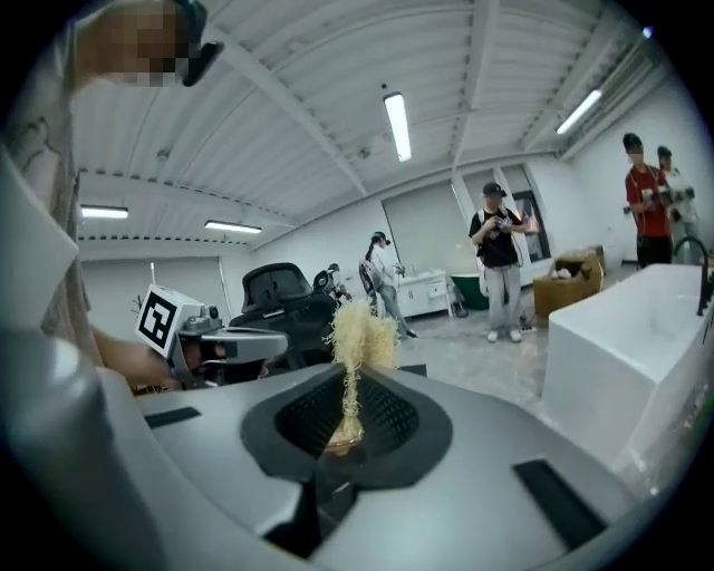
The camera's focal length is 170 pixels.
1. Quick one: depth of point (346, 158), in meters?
2.25
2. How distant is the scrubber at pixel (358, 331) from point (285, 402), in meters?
0.06
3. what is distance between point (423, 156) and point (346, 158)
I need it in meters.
1.48
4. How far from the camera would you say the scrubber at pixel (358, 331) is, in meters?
0.10
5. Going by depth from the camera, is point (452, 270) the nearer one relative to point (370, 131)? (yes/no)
no
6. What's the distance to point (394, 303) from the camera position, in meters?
2.17
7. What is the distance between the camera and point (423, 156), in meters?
2.56
